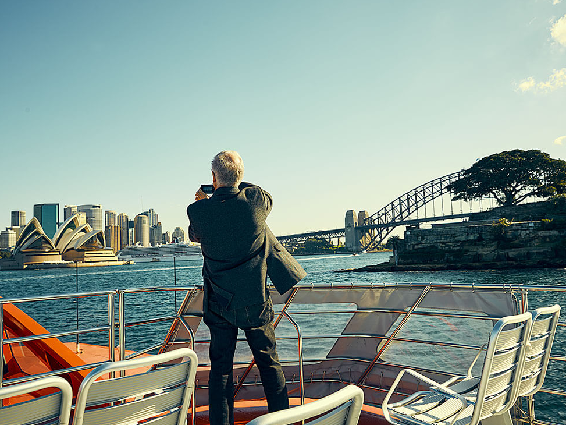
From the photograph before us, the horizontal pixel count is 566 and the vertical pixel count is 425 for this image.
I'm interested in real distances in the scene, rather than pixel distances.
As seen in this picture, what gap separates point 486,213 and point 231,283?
174 ft

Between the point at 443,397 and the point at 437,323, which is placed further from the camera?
the point at 437,323

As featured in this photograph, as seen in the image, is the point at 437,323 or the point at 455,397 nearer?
the point at 455,397

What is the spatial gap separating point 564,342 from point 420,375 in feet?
38.0

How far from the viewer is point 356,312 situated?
125 inches

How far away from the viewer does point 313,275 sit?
154ft

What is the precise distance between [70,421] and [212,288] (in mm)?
1630

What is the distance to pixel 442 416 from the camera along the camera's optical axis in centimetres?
185

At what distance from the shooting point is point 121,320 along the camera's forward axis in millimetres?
2565

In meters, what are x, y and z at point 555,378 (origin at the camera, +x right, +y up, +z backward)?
(5.13, -3.13, -7.96)

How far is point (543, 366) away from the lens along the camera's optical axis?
2.10m

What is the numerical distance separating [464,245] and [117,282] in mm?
36949

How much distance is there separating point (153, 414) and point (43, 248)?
80.5m

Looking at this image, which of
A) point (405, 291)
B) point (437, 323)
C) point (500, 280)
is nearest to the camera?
point (405, 291)

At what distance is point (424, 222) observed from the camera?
66.4 meters

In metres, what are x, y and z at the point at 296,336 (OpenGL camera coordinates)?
(0.10, -0.91, -3.09)

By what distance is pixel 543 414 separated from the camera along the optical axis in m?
6.37

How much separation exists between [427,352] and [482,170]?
5558cm

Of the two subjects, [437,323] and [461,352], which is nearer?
[461,352]

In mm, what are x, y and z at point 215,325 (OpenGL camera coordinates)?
(-338, -566, -2108)

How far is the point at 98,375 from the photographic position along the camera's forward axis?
111 cm

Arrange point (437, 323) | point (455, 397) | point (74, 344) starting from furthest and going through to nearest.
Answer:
point (74, 344) → point (437, 323) → point (455, 397)

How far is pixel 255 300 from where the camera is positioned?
2019mm
